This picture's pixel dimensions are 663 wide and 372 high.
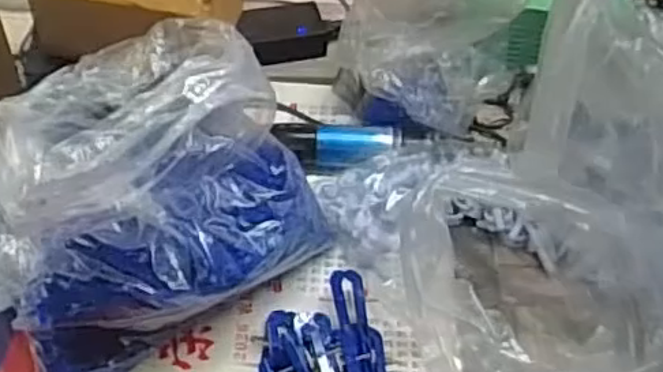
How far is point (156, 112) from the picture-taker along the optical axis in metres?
0.508

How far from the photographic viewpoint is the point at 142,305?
56.0cm

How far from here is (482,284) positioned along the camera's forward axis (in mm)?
682

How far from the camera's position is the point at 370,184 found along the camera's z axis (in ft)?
2.245

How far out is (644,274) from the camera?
627mm

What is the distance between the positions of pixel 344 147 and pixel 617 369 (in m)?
0.294

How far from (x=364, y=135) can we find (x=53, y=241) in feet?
0.955

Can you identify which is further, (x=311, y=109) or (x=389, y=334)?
(x=311, y=109)

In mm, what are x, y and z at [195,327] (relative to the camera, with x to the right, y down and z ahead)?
(-108, 113, 640)

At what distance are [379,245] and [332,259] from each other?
0.048 metres

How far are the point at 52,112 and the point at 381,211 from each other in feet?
0.894

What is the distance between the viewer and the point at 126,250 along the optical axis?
0.561m

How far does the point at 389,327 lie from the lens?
64.6 centimetres

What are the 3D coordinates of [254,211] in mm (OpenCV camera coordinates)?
(-57, 19, 598)

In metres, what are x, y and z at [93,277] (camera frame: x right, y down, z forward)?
(-0.165, 0.063, 0.557)

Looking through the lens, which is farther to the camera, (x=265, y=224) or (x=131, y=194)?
(x=265, y=224)

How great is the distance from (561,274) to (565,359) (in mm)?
73

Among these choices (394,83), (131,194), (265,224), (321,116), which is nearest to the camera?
(131,194)

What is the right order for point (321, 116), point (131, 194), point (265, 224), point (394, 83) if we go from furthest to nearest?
point (321, 116), point (394, 83), point (265, 224), point (131, 194)

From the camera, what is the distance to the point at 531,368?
0.606 metres

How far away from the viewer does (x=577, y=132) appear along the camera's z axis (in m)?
0.666

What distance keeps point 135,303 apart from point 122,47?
19.7cm

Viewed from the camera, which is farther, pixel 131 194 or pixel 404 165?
pixel 404 165
